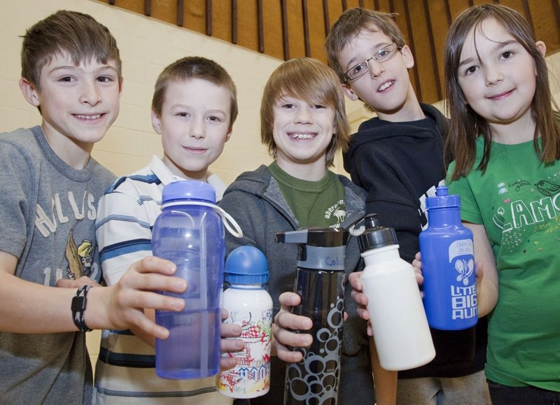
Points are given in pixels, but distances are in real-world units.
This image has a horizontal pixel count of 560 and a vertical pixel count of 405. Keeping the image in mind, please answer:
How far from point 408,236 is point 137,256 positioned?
591 mm

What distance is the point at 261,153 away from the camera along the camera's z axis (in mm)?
2785

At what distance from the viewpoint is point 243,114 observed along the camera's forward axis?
2.74 meters

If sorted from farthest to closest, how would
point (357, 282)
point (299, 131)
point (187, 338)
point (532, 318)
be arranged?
point (299, 131), point (532, 318), point (357, 282), point (187, 338)

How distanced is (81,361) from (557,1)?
3.47 metres

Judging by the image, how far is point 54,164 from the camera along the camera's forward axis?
85 cm

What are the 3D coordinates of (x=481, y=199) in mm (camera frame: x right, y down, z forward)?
(453, -8, 878)

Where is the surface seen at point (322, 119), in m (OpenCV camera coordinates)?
(0.11, -0.21, 0.99)

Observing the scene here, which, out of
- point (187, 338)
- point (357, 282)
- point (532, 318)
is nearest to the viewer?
point (187, 338)

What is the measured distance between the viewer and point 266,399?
84cm

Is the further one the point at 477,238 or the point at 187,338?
the point at 477,238

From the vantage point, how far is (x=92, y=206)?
2.92 ft

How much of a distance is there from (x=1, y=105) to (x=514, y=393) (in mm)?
2334

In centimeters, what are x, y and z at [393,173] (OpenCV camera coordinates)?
(29, -7, 101)

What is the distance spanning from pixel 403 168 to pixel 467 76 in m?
0.26

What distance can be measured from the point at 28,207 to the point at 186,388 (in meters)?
0.47

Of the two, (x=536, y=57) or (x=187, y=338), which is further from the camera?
(x=536, y=57)

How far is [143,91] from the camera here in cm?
234

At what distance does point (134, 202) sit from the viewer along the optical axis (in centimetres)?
84

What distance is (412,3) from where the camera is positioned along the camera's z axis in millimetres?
3502

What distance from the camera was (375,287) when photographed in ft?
1.95

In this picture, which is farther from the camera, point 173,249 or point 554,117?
point 554,117

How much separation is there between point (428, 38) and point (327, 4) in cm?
92
